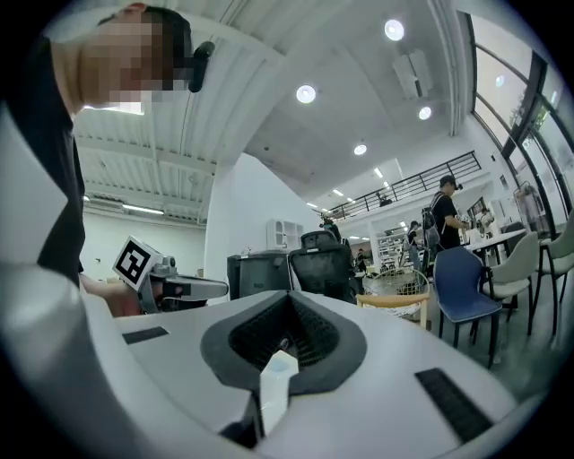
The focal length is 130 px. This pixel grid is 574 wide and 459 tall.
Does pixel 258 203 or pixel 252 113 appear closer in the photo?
pixel 252 113

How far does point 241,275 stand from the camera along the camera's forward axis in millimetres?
1465

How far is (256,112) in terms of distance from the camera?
3.746 feet

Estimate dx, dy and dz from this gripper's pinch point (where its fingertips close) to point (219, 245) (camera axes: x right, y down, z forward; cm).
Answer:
(-80.4, 19.3, 136.0)

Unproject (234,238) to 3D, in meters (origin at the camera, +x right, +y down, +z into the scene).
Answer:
(-0.998, 0.272, 2.375)

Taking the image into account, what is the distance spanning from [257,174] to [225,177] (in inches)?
65.42

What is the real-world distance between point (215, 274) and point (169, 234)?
3.605m

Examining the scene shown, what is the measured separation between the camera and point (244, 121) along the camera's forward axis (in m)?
1.225

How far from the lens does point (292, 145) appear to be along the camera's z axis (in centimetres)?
559.8

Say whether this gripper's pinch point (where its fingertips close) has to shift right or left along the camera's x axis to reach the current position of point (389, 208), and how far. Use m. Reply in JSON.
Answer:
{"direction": "right", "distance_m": 4.087}

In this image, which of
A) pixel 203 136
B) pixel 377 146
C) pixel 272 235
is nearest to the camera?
pixel 203 136

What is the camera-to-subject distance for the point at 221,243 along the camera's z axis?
1487mm

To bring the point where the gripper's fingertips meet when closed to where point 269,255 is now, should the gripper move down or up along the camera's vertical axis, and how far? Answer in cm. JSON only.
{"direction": "down", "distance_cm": 27.4}

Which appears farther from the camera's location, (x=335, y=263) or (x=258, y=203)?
(x=258, y=203)

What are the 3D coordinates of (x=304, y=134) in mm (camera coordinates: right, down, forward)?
(655, -3768, 5097)

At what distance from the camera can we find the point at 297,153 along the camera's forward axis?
599.5 cm

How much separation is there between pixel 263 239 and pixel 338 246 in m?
2.128

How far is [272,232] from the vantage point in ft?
9.511

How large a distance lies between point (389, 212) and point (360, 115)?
4.024 metres

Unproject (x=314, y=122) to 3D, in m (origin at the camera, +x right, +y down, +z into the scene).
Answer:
(0.995, -3.994, 4.537)

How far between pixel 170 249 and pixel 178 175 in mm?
2511

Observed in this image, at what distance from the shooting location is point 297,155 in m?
6.095

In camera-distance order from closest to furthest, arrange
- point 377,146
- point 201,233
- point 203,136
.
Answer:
point 203,136 → point 201,233 → point 377,146

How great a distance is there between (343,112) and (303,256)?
5.646 meters

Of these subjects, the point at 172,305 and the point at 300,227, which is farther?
the point at 300,227

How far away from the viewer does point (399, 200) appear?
14.726ft

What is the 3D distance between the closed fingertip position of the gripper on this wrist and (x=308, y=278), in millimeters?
1071
